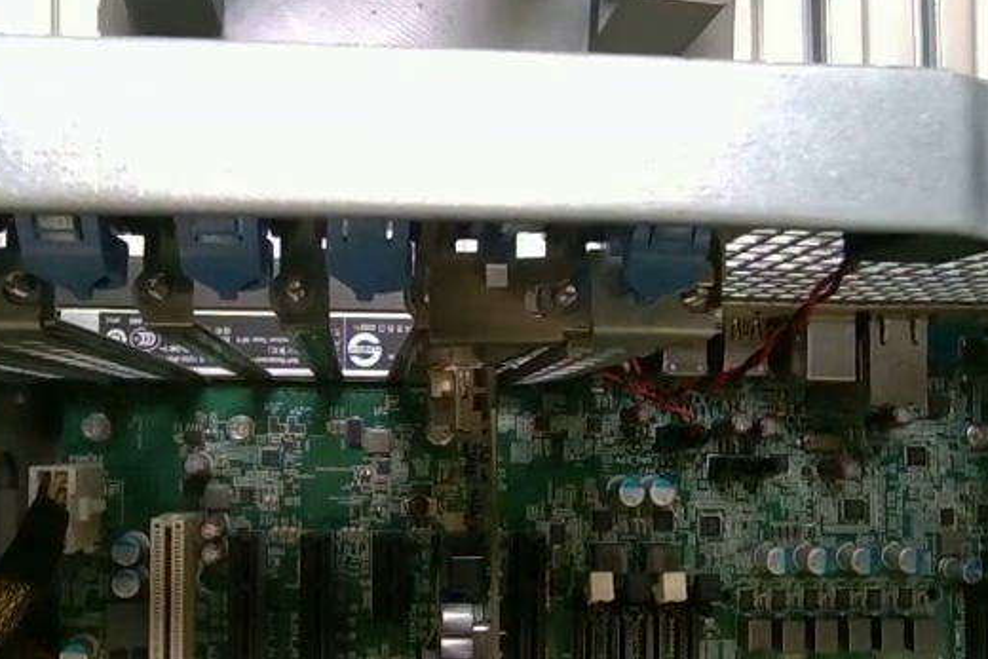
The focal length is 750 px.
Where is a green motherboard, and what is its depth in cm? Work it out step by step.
Location: (764, 559)
Edges: (63, 613), (962, 624)
Size in the image = √((962 − 63)² + (624 − 613)²) = 899 px
Actual size ≈ 27.3 cm
Depth = focal length × actual size / size in the image = 750 × 27.3 / 899 = 22.8 cm
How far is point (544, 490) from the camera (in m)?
0.224
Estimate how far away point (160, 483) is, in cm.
21.8
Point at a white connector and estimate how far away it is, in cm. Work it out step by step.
Location: (71, 483)
Edges: (67, 464), (67, 553)
Size in the image = 553 − 464 = 89 px
Actual size ≈ 2.4 cm
Depth = focal length × actual size / size in the image = 750 × 2.4 / 89 = 20.2 cm
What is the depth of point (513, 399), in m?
0.225
